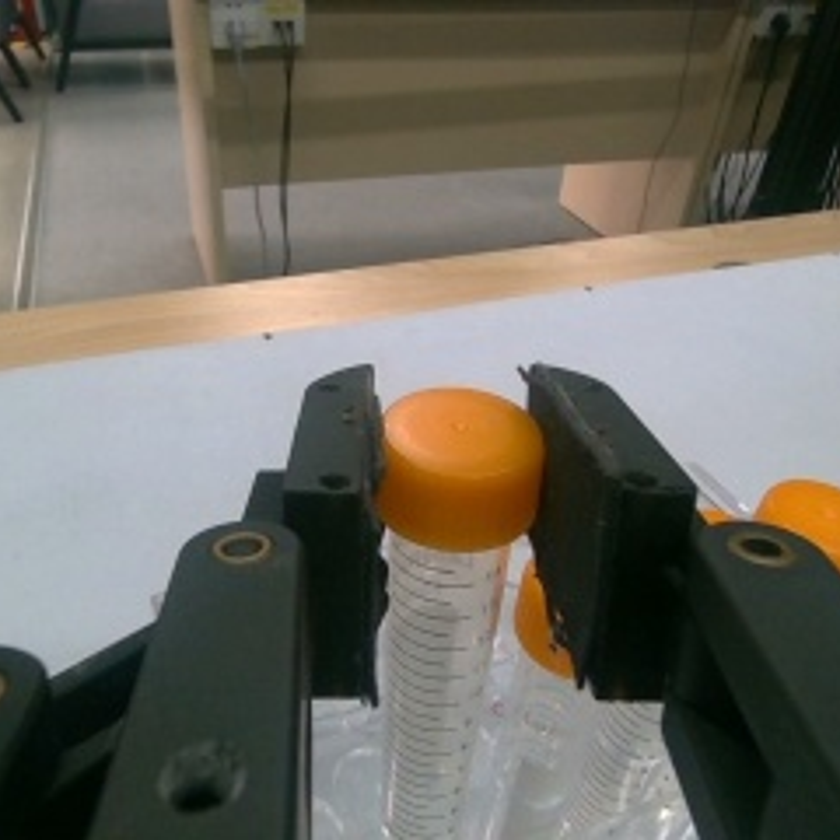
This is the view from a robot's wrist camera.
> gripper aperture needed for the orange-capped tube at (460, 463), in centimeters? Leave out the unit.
2.0
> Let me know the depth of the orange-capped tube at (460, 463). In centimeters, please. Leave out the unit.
9.5
